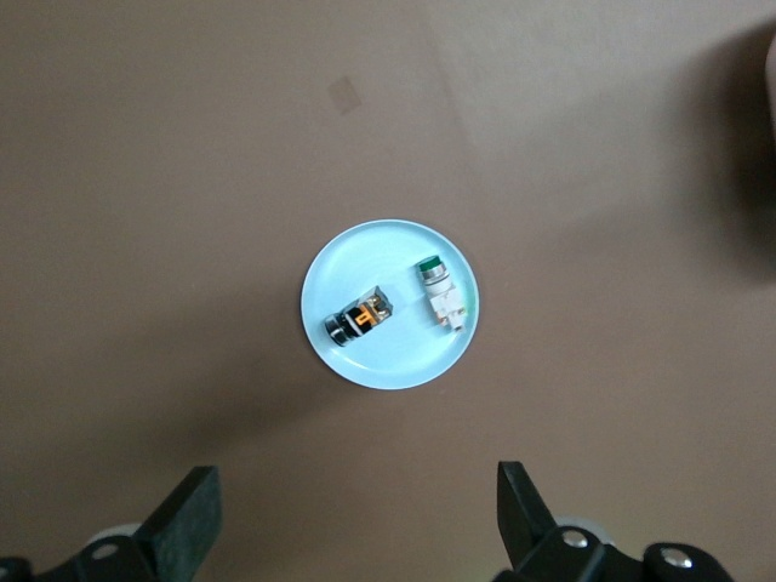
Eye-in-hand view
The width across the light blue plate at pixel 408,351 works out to 7.3 inches.
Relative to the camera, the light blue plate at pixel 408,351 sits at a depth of 20.2 inches.
